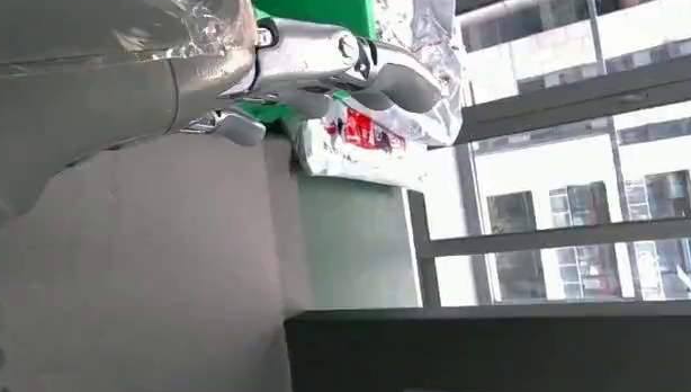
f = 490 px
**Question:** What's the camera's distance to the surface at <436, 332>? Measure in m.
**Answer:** 0.309 metres

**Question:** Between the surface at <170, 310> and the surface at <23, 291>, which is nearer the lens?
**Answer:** the surface at <23, 291>

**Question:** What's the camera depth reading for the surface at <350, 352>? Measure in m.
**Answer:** 0.339 metres

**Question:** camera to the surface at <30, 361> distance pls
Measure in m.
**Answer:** 0.197 metres

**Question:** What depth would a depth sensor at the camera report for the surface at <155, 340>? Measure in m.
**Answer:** 0.260 metres

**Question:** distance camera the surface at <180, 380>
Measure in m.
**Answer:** 0.273 metres

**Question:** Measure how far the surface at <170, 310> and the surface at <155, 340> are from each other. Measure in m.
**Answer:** 0.019 metres

